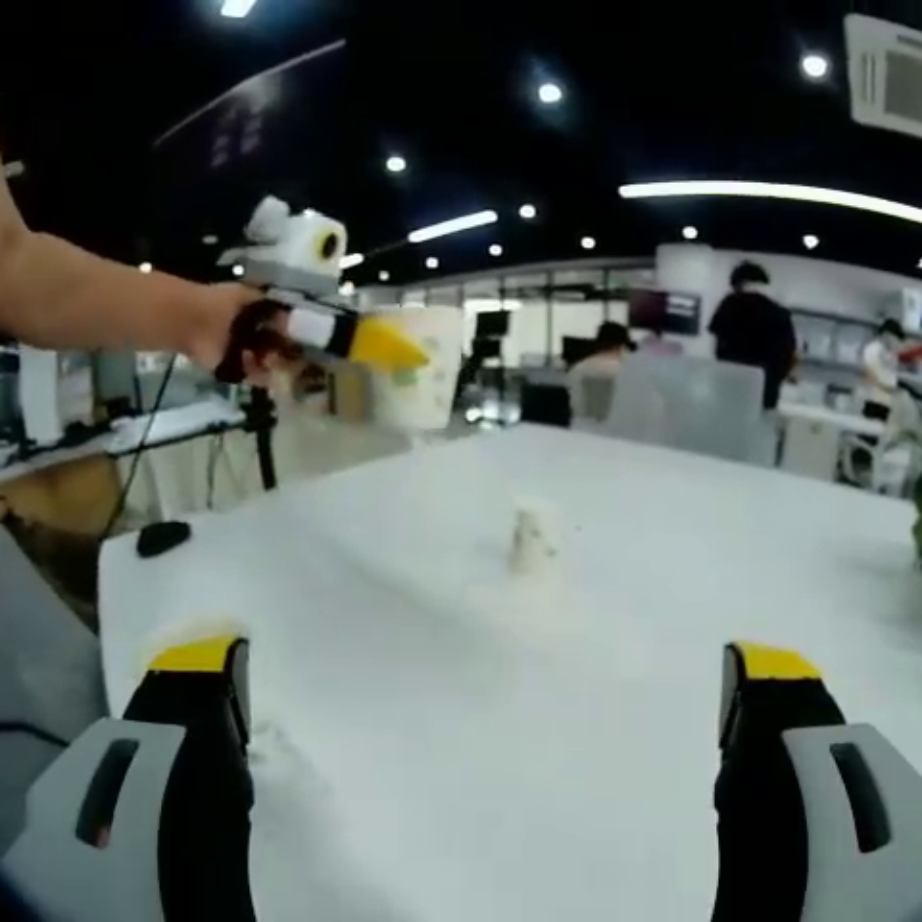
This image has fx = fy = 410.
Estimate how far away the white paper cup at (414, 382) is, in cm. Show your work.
True span ≈ 8.3 cm
Edge pixels: (408, 431), (424, 307)
Span in the image = √((424 − 408)² + (431 − 307)²) = 125 px
Depth = focal length × true span ÷ span in the image = 410 × 8.3 ÷ 125 = 27.2 cm
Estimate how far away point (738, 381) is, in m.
0.91
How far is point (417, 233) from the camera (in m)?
4.49
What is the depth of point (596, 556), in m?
0.49
